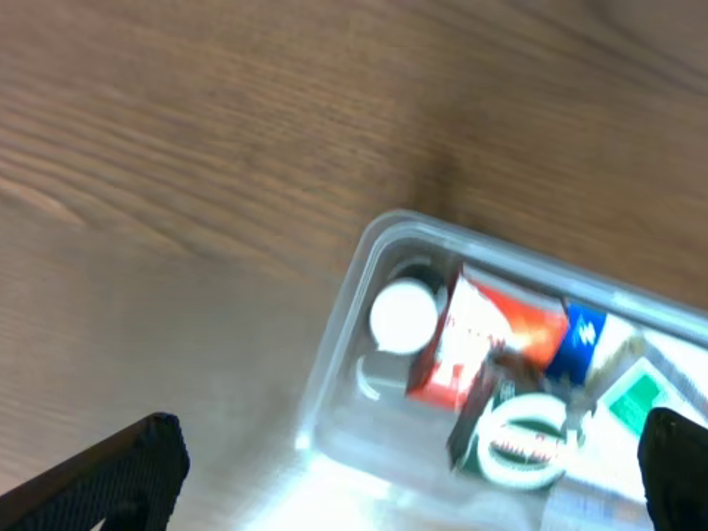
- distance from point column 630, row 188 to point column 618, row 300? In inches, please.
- 3.1 in
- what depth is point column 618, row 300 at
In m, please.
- 0.311 m
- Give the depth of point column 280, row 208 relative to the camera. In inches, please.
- 13.0 in
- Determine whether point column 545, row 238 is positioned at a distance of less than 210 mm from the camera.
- No
